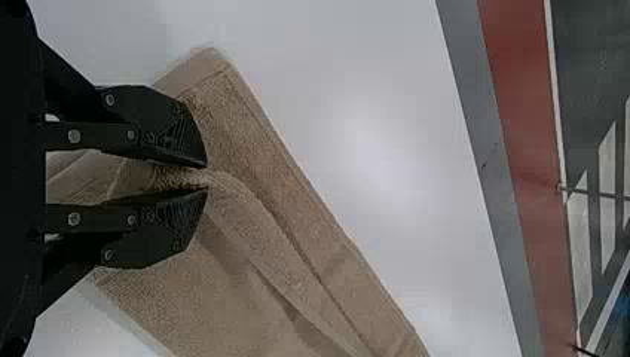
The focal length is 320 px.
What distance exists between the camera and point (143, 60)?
21.4 centimetres

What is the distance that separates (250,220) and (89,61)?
0.507ft

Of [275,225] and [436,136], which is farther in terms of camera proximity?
[436,136]

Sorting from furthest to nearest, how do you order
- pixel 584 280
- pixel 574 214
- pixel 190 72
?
pixel 584 280, pixel 574 214, pixel 190 72

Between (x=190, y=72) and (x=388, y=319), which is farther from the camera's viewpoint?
(x=388, y=319)

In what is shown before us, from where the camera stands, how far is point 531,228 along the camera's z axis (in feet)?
9.221

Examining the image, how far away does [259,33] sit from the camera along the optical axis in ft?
0.839

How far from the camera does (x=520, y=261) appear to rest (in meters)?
2.766

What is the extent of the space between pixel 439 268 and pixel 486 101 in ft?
6.291

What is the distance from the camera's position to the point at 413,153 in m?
0.387

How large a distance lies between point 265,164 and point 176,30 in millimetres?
117

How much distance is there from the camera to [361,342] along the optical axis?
37.2 centimetres

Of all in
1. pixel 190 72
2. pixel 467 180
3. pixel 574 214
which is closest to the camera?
pixel 190 72

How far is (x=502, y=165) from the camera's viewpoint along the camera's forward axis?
228.1 cm

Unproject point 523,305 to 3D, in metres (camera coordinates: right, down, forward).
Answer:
(1.941, 1.196, 2.965)

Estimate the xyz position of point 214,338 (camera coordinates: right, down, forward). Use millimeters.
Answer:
(-84, 135, 269)

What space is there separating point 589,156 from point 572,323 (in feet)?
7.349

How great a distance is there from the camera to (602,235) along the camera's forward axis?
14.420 ft

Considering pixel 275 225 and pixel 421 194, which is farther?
pixel 421 194

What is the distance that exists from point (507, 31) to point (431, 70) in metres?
2.181

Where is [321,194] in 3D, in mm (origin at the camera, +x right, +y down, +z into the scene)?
(6, 16, 315)

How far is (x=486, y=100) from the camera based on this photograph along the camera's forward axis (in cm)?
202.8

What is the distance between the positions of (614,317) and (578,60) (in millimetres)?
5319
